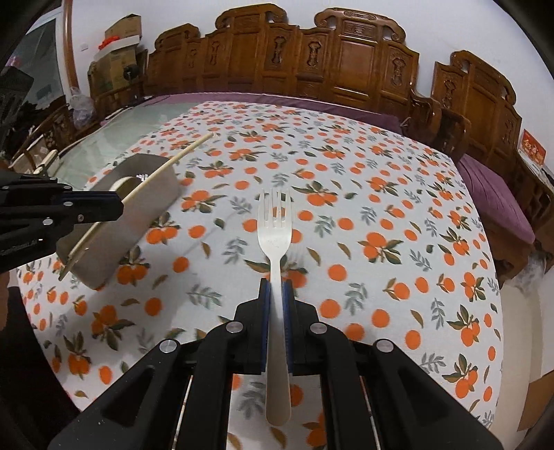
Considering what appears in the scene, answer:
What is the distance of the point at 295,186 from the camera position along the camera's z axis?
0.310 metres

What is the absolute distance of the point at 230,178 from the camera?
0.322 m

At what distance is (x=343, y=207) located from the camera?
28.4 cm

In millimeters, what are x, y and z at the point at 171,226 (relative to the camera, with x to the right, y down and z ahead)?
(-137, -9, 256)

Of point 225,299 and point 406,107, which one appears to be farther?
point 406,107

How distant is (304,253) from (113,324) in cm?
23.2

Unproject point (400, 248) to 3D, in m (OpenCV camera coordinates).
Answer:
(0.158, 0.019, 0.239)

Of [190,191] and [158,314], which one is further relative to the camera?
[190,191]

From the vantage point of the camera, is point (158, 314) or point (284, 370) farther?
point (158, 314)

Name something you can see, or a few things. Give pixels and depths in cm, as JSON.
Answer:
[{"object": "white fork", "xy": [275, 228], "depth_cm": 15.1}, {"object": "tray", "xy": [138, 207], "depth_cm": 22.4}]

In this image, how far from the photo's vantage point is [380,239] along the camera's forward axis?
24.7 centimetres

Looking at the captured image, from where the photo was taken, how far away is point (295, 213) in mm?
273

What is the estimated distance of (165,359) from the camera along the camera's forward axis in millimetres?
57

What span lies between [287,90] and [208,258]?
4.013 ft

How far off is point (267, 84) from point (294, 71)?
19.6 centimetres

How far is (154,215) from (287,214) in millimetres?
202

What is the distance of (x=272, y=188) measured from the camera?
0.306 m

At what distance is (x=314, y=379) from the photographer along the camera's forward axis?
148 millimetres
